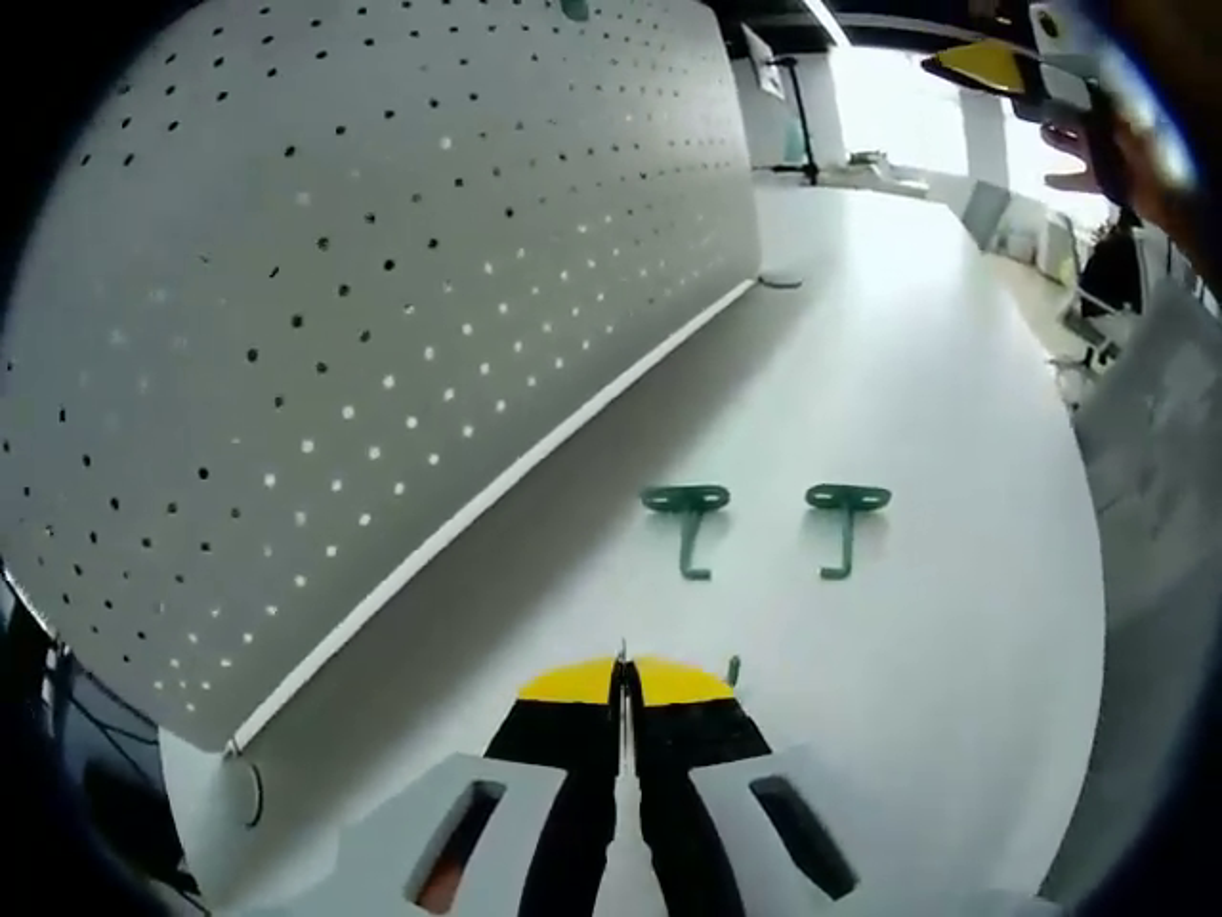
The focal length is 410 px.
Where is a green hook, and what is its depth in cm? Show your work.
Location: (690, 501)
Opposite edges: (685, 486), (685, 577)
Size in pixels = 577 - 486 = 91 px
True size ~ 4.5 cm
Distance = focal length * true size / size in pixels = 410 * 4.5 / 91 = 20.3 cm
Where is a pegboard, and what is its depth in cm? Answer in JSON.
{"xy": [350, 243], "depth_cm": 13.2}
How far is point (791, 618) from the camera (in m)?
0.152
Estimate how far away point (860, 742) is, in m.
0.105
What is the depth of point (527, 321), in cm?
22.7
